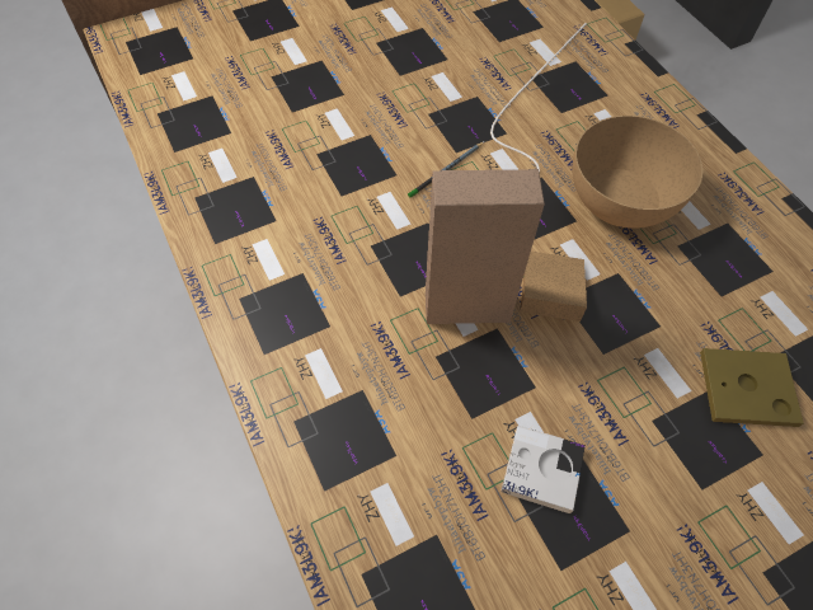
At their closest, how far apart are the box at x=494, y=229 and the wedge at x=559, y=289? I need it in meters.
0.013 m
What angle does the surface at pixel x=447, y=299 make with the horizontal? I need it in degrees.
90 deg
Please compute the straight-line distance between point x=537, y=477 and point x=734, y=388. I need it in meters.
0.251 m
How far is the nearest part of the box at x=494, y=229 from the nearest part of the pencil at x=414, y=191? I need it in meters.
0.150 m
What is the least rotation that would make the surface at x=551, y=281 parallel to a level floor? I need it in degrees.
20 deg
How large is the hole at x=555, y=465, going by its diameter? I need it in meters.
0.036 m
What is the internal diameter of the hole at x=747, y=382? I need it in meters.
0.021 m
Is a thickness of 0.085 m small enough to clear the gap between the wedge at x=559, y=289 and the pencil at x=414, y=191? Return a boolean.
true
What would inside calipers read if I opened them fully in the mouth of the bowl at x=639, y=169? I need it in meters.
0.152 m
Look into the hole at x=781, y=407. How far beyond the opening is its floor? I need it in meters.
0.006 m
